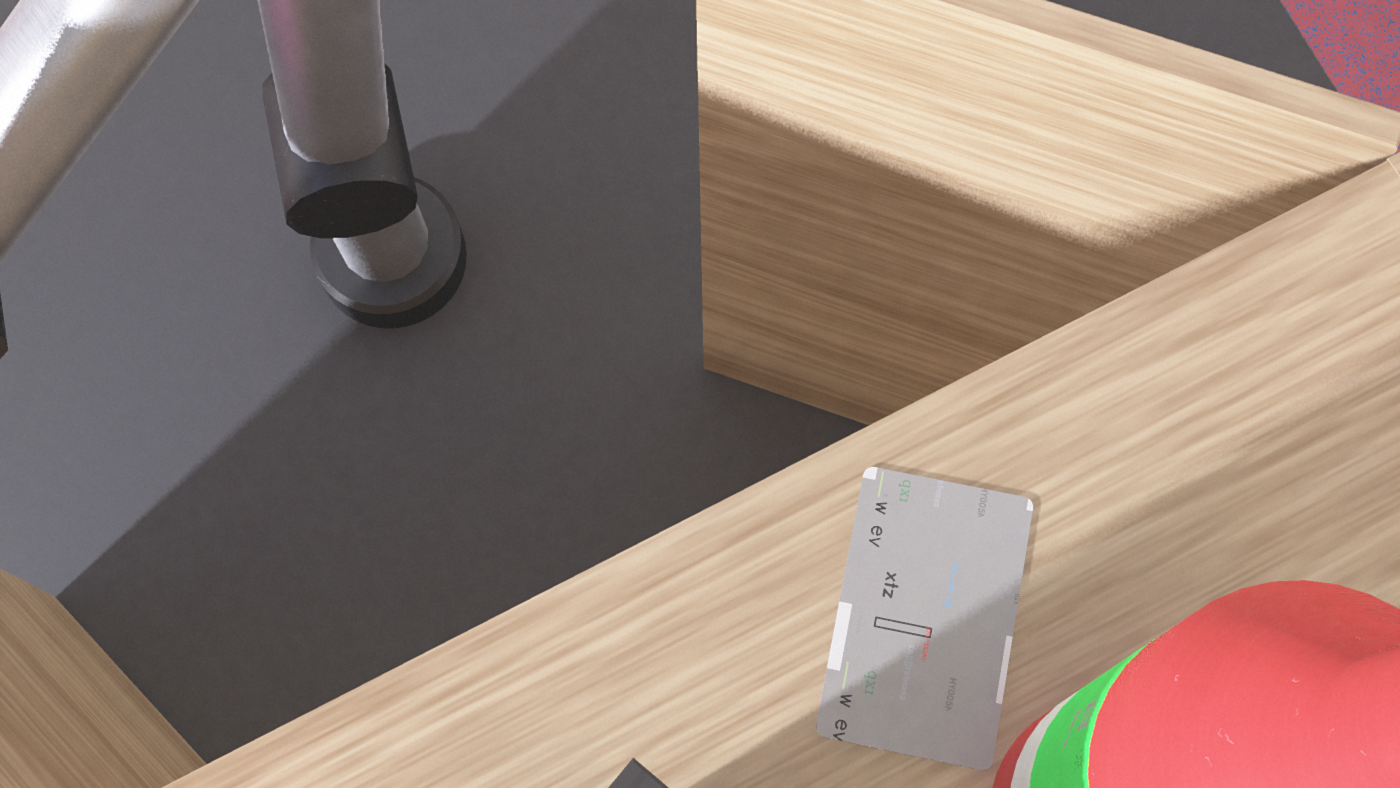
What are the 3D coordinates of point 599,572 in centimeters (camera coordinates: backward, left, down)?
(-56.2, 3.1, 5.6)

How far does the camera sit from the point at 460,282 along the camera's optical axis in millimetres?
1130

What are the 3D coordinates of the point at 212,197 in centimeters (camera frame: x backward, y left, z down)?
(-115.3, 31.1, -12.6)

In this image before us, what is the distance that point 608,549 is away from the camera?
1085 mm

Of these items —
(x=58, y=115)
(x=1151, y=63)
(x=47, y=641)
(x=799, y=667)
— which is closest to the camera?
(x=799, y=667)

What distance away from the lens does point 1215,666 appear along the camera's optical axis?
1.136 feet

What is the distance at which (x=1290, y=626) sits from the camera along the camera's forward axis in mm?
341

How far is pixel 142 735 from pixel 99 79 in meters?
0.387

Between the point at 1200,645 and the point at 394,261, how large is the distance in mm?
780

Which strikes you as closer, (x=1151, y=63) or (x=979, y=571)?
(x=979, y=571)

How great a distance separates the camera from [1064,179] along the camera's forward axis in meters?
0.707

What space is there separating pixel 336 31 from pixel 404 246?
26.7 centimetres

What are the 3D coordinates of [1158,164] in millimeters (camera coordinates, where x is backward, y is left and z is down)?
(-669, -170, -85)

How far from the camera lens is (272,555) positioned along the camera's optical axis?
1.086 metres

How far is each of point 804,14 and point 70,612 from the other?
25.47 inches

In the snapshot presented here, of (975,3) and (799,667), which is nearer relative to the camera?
(799,667)

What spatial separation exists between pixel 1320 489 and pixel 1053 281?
0.251m

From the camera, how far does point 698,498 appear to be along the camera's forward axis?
1094 millimetres

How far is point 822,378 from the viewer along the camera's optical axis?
3.444 ft

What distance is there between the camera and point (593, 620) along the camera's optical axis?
0.557m

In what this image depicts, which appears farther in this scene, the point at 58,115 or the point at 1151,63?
the point at 58,115

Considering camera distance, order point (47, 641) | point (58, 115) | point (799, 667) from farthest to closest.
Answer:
point (47, 641), point (58, 115), point (799, 667)

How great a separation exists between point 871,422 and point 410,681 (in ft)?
1.906
